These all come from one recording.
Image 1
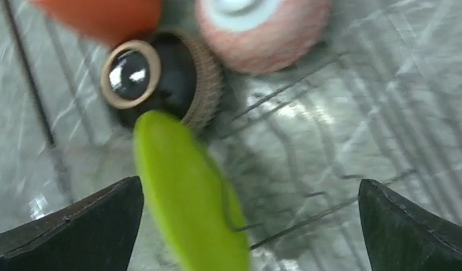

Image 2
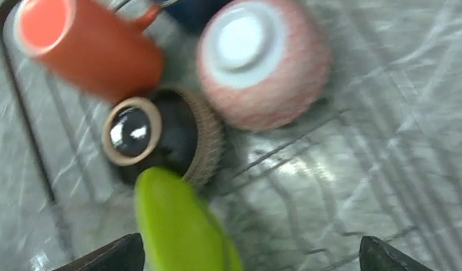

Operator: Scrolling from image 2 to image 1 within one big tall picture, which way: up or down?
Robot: down
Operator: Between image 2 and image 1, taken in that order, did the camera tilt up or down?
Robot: down
